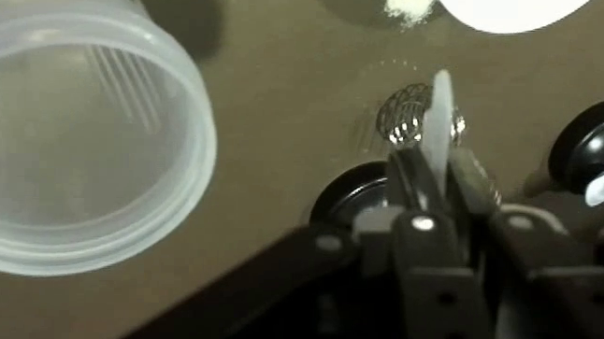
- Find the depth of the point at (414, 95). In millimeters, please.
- 500 millimeters
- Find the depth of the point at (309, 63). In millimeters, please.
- 445 millimeters
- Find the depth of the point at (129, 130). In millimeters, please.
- 262 millimeters
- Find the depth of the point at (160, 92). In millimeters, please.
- 239 millimeters
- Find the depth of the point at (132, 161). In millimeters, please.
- 253 millimeters
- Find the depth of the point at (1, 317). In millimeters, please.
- 475 millimeters
